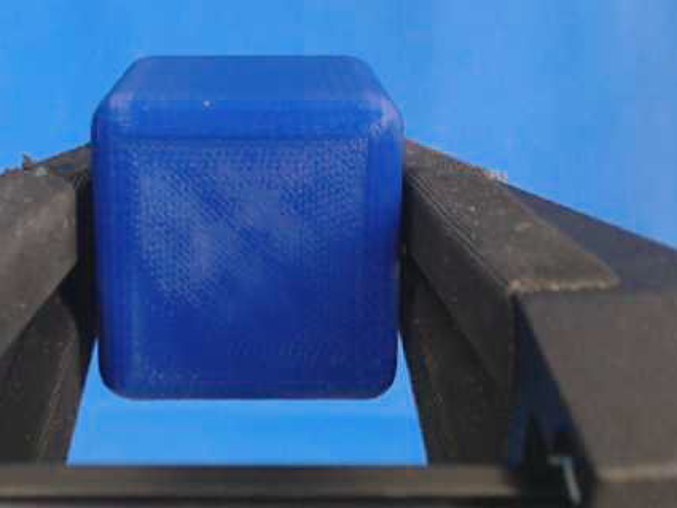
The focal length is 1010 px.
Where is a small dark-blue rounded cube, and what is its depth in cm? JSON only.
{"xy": [246, 230], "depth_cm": 12.8}
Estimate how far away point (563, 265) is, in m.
0.10
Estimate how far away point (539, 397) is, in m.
0.09
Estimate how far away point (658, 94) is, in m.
0.35
